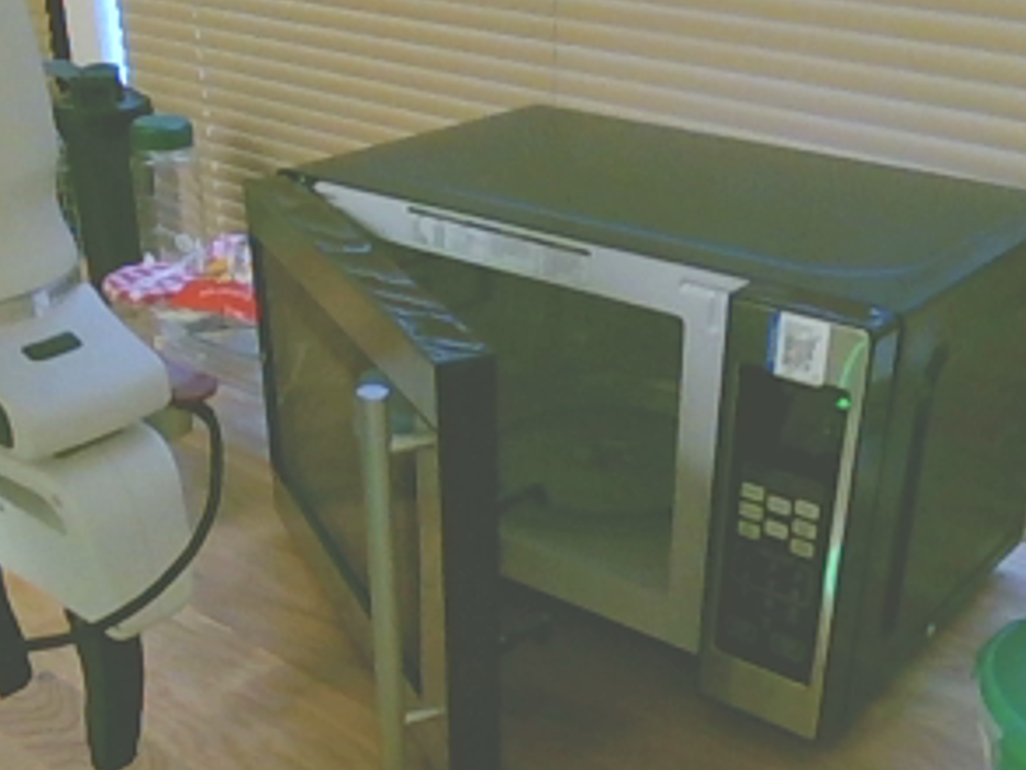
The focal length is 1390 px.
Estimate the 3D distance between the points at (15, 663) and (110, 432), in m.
0.21
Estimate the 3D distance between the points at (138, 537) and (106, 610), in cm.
3.3
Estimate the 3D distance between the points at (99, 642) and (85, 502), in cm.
9.0
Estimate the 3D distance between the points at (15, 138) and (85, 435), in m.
0.11
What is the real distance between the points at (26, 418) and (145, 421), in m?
0.05
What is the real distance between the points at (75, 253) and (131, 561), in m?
0.12
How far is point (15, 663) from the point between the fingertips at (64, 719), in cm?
4.2
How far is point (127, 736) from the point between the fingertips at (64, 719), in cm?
5.1
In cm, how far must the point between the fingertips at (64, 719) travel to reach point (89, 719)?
5.4
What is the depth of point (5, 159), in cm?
49.0
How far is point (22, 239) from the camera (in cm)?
51.0
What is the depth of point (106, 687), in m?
0.59
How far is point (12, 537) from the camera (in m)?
0.57
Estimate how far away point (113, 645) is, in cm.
58.3
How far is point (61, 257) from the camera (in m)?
0.53
